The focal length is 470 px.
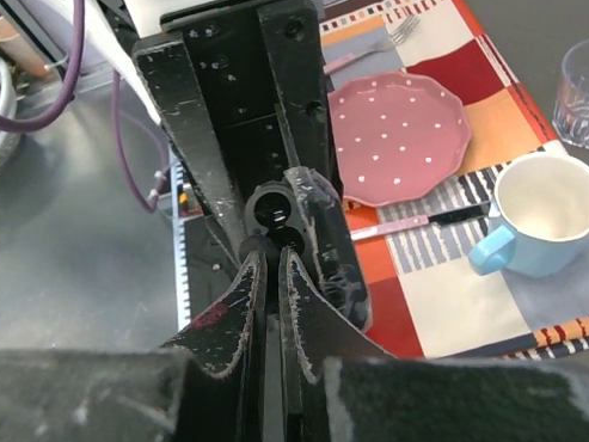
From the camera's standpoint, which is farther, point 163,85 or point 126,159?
point 126,159

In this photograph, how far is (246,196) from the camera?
0.239 m

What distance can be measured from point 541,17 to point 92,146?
65.3 centimetres

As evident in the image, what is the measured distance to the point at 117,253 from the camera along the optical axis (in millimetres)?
586

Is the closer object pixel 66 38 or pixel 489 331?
pixel 489 331

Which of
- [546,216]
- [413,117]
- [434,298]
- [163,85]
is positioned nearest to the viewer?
[163,85]

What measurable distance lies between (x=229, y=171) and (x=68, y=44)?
2.246 ft

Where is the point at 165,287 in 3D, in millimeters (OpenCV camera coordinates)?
(-151, 77, 548)

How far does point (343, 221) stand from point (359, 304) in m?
0.029

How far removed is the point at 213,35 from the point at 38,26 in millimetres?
666

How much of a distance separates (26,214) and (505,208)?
617mm

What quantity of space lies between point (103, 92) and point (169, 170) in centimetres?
22.8

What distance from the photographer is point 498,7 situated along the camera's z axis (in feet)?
2.065

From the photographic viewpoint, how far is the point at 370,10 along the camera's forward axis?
2.245 ft

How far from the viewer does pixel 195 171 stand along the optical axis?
0.617 ft

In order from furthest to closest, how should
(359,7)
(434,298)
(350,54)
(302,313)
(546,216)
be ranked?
(359,7) → (350,54) → (434,298) → (546,216) → (302,313)

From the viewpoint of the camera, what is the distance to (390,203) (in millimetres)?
509

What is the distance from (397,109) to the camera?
57.8 cm

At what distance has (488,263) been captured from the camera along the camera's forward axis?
407 millimetres

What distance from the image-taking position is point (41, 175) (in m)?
0.688

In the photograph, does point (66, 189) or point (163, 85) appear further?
point (66, 189)

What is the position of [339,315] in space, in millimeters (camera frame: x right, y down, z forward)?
(9, 19, 96)

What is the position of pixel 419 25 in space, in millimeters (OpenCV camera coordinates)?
(176, -274, 644)
